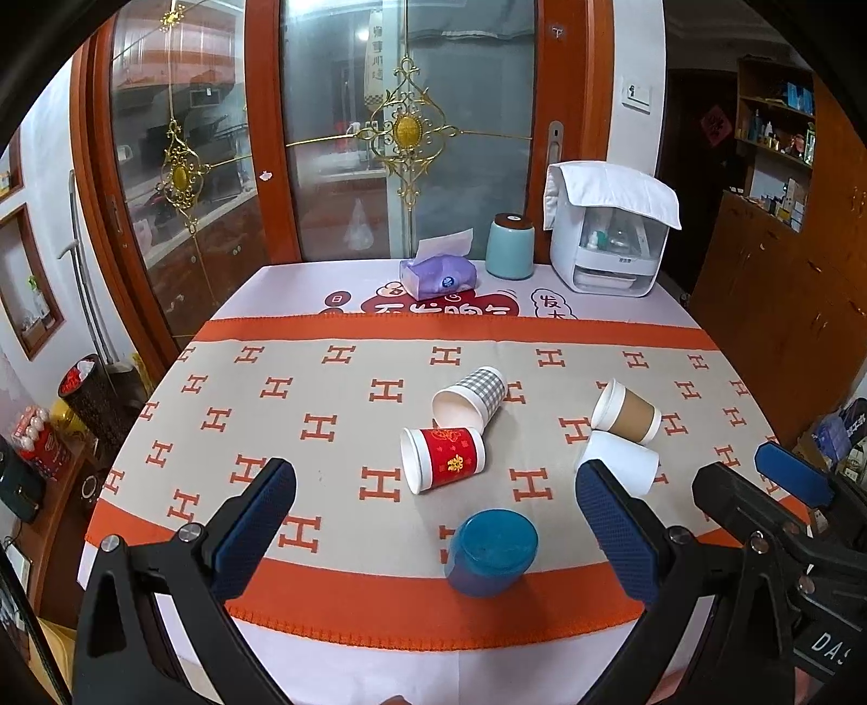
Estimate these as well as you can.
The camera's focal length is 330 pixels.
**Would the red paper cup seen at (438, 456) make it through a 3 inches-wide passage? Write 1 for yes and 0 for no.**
1

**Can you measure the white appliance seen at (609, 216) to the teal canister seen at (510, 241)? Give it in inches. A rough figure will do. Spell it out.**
nine inches

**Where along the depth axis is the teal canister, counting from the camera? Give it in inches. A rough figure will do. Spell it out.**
twenty-seven inches

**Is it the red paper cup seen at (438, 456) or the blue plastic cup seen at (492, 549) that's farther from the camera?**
the red paper cup

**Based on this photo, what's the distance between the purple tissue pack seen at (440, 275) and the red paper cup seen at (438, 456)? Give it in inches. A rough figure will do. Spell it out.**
seventeen inches

